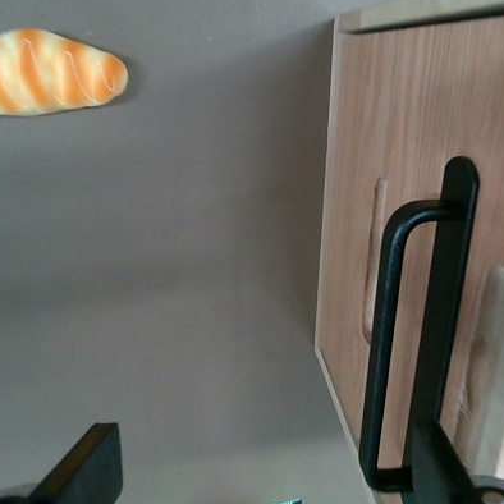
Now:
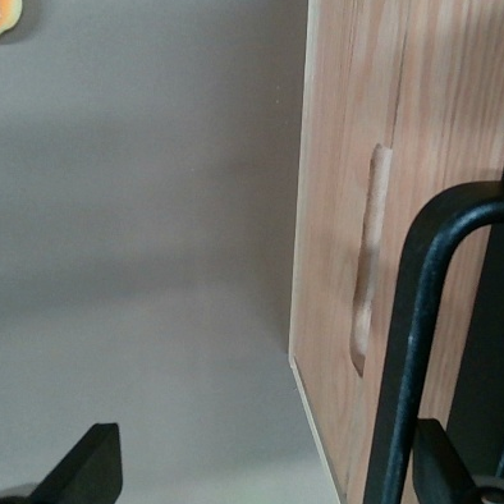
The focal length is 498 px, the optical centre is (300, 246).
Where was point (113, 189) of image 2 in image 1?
[182, 210]
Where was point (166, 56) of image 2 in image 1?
[226, 112]
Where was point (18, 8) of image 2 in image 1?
[125, 82]
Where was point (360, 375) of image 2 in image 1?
[369, 344]
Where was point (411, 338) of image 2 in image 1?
[387, 285]
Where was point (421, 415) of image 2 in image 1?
[405, 355]
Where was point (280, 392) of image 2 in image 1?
[308, 377]
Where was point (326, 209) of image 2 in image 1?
[344, 224]
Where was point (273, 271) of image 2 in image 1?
[302, 276]
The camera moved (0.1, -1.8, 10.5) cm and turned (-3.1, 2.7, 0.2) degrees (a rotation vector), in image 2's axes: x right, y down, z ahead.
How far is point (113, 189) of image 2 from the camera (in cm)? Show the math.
Same point in image 1: (182, 210)
Lens distortion: small
Without the rotation = (182, 210) rotated by (3.1, -2.7, -0.2) degrees = (156, 183)
Disparity in x = 156 - 113 = 43 px
Pixels from centre = 156 - 300 = -144 px
Depth = (focal length * move right - pixels from centre * move ahead) / disparity = (498 * 0.1 - (-144) * 10.5) / 43 = (49.8 - (-1512)) / 43 = 1561.8 / 43 = 36.3 cm
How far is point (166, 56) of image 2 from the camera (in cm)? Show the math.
Same point in image 1: (226, 112)
Lens distortion: small
Without the rotation = (226, 112) rotated by (3.1, -2.7, -0.2) degrees = (200, 82)
Disparity in x = 200 - 166 = 34 px
Pixels from centre = 200 - 300 = -100 px
Depth = (focal length * move right - pixels from centre * move ahead) / disparity = (498 * 0.1 - (-100) * 10.5) / 34 = (49.8 - (-1050)) / 34 = 1099.8 / 34 = 32.3 cm
